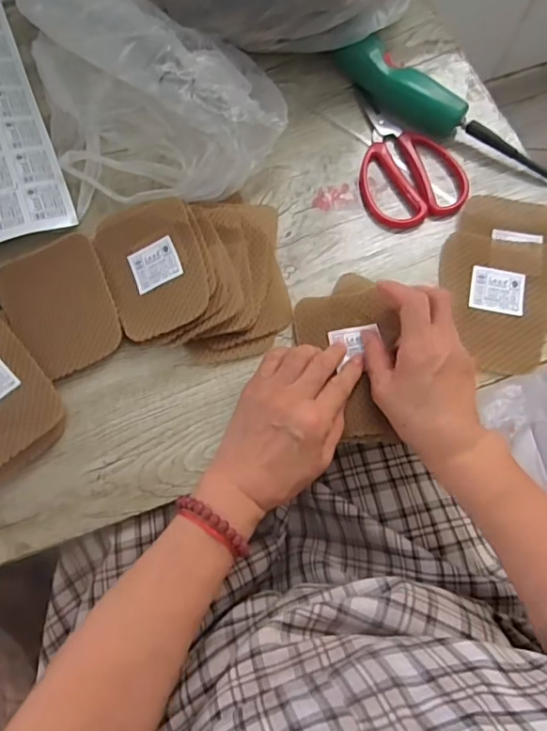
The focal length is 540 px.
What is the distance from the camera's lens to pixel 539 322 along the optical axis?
0.494m

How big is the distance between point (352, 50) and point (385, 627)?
1.744 ft

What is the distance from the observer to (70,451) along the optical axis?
46.5cm

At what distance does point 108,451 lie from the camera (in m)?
0.466

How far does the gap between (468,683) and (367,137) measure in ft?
1.532

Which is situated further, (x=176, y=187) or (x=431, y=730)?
(x=176, y=187)

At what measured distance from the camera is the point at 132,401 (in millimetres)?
478

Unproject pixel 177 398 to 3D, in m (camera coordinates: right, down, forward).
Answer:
(-0.085, 0.028, 0.479)

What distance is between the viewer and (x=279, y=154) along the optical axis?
546 millimetres

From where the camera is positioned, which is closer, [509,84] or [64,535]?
[64,535]

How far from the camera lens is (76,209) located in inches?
20.64

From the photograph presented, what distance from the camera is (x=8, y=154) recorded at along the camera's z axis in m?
0.524

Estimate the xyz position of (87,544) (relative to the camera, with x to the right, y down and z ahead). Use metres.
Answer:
(-0.160, 0.151, 0.478)

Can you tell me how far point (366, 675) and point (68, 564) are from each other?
285 mm

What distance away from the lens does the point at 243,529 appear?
0.408 metres

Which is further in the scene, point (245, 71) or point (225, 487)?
point (245, 71)

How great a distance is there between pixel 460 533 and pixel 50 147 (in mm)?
546

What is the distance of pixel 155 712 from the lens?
0.355 m

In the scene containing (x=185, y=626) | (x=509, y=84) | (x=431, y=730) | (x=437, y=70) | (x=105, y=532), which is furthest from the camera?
(x=509, y=84)

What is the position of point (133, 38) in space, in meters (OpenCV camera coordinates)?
(-0.129, -0.302, 0.464)

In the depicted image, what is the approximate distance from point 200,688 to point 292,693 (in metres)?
0.125

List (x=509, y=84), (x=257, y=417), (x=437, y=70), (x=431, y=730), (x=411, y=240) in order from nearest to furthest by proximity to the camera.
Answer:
(x=431, y=730), (x=257, y=417), (x=411, y=240), (x=437, y=70), (x=509, y=84)

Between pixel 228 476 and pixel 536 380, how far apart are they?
809mm
